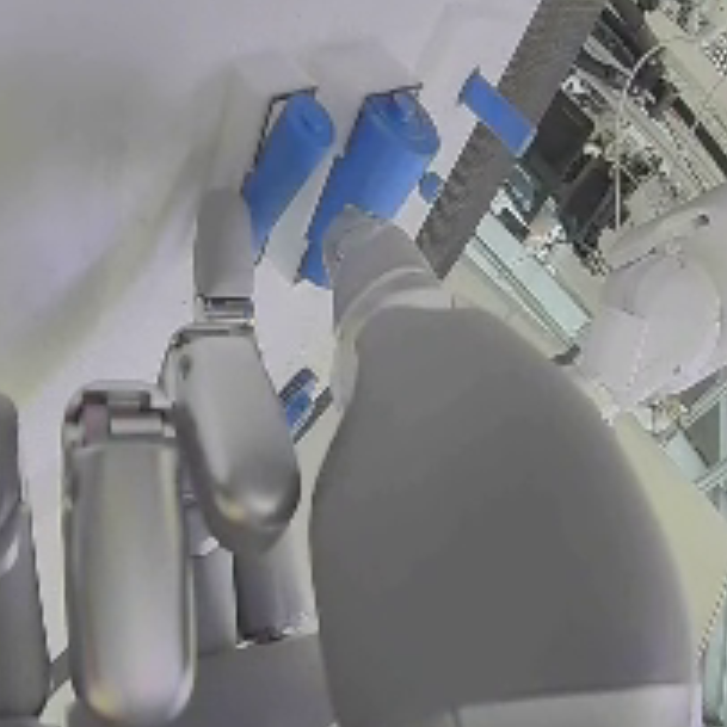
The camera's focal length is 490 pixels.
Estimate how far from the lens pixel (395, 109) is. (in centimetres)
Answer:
14.0 centimetres
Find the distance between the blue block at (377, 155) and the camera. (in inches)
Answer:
5.4 inches
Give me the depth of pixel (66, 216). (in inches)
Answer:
3.5 inches
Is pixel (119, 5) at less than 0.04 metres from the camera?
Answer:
no
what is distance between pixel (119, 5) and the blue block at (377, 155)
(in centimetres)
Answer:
8.3 centimetres
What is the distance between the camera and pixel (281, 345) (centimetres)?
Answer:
27.3 centimetres
